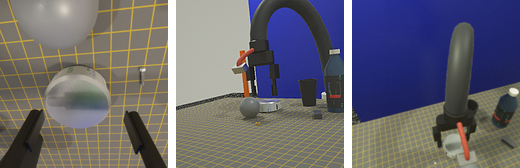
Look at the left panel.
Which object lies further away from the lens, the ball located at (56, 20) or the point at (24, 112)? The point at (24, 112).
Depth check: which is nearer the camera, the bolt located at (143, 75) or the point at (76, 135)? The bolt located at (143, 75).
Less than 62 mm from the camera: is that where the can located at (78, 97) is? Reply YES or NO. NO.
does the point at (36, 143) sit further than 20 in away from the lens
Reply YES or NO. NO.
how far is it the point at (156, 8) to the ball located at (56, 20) About 11.1 cm.
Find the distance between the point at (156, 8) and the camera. About 12.0 cm.
